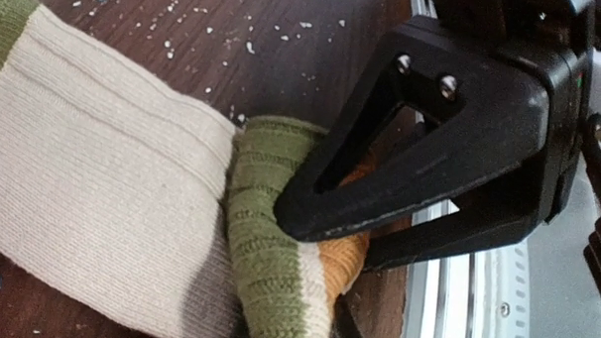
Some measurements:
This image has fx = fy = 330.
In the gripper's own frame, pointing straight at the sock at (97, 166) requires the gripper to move up.
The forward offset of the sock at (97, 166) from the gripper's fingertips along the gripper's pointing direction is 1.1 centimetres.
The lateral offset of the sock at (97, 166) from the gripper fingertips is 5.9 centimetres to the left.
